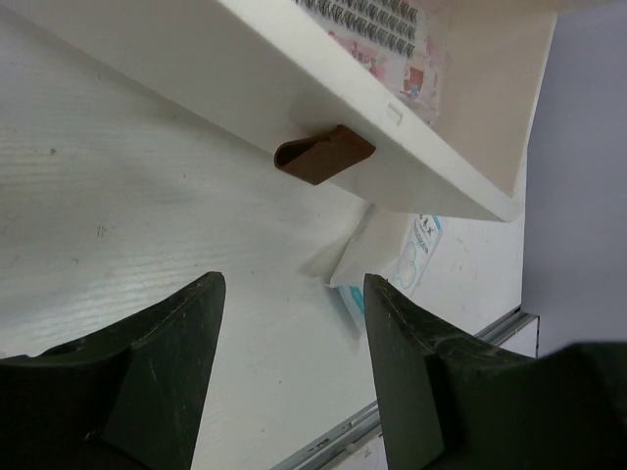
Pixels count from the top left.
* **the point at (489, 426) z distance from camera (cm):** 5.2
* **the point at (377, 227) or the point at (237, 376) farther away:** point at (377, 227)
* **the point at (217, 139) observed depth (cm):** 24.7
* **the point at (163, 211) depth (cm):** 22.7
